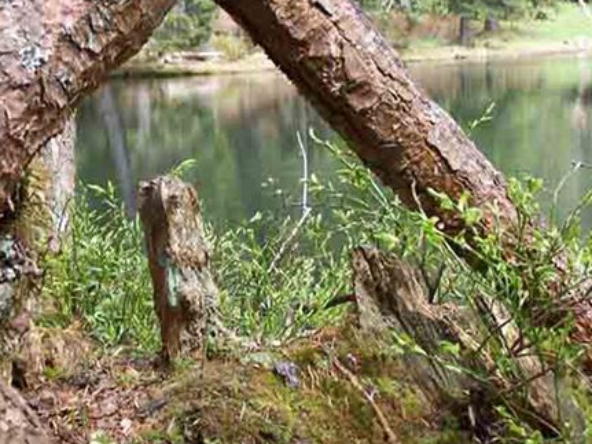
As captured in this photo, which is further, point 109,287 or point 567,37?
point 567,37

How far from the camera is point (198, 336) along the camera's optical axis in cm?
249

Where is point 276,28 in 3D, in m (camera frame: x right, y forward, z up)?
(-0.04, 2.35, 0.45)

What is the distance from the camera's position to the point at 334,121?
252 centimetres

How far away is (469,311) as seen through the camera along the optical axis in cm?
237

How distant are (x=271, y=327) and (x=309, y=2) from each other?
1631 millimetres

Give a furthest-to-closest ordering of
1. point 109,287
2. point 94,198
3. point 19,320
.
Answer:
point 94,198, point 109,287, point 19,320

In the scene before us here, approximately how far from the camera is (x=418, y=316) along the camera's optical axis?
232 cm

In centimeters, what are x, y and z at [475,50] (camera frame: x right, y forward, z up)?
(498, 2843, 475)

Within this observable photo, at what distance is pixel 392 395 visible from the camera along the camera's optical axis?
230cm

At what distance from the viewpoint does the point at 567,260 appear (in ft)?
7.75

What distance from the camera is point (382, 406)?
2280mm

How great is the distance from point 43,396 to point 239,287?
7.04 feet

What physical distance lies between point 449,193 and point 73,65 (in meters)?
1.10

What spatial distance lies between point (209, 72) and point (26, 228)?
877 inches

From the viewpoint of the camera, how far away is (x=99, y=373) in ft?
8.18

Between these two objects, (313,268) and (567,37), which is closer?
(313,268)

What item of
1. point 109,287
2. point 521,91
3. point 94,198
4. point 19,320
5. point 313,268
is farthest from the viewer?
point 521,91

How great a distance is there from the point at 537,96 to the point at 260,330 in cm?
1576

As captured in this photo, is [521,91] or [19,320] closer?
[19,320]

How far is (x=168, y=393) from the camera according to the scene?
7.39ft

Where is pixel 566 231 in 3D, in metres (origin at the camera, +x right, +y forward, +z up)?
(0.57, 2.16, -0.02)

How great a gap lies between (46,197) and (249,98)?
17151 mm
